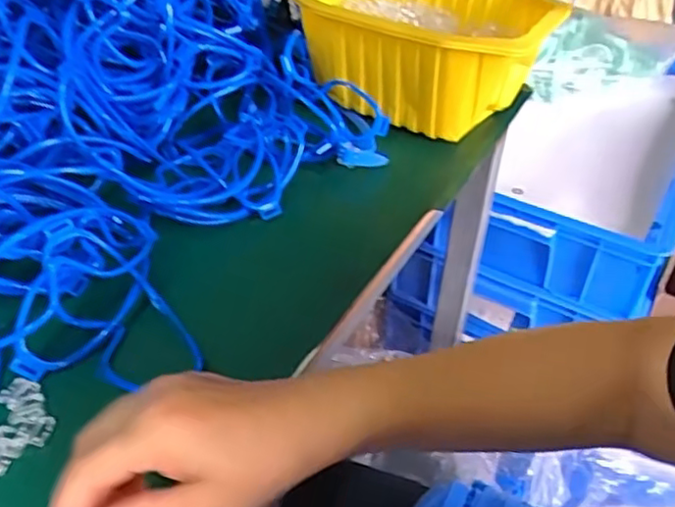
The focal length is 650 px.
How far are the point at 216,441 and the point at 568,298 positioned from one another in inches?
29.02

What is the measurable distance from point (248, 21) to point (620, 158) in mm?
934

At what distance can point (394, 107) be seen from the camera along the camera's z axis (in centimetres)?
62.7

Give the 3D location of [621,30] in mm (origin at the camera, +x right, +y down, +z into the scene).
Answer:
(548, -430, 1216)

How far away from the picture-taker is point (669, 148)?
1291 millimetres

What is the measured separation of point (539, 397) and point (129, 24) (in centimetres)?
45.8

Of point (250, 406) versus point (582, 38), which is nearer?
point (250, 406)

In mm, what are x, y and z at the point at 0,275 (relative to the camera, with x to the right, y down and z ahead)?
(-227, 14, 451)

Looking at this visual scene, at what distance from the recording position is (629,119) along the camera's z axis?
1219 mm

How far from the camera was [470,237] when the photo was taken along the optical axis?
914mm

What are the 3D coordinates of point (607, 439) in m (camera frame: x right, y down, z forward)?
(0.155, 0.106, 0.364)

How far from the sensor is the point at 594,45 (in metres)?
1.13

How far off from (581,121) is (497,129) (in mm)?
658

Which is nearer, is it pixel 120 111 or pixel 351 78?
pixel 120 111

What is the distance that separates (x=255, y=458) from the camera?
29.1 centimetres

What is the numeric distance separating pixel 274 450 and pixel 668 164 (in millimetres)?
1283

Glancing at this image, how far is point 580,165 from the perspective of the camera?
1.30 m

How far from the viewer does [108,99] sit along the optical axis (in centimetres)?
55.6

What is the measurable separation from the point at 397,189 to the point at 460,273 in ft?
1.20

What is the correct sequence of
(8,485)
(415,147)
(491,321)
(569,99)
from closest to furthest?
(8,485), (415,147), (491,321), (569,99)

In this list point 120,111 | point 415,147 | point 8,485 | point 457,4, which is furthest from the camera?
point 457,4

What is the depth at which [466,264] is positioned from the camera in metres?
0.94
